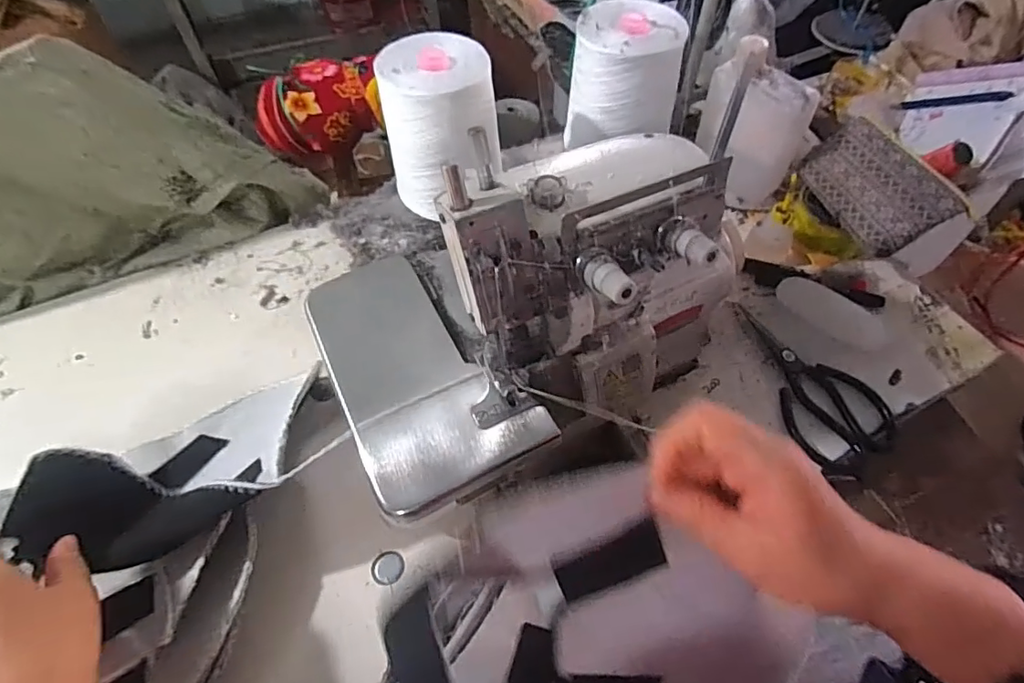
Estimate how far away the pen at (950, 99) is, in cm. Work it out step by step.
Edge pixels: (899, 105), (1014, 94)
Real size across the view ≈ 14.1 cm
Apparent size = √((1014 − 899)² + (105 − 94)²) = 116 px
Focal length ≈ 530 px
Distance from the camera = focal length × real size ÷ apparent size = 530 × 14.1 ÷ 116 = 64.4 cm
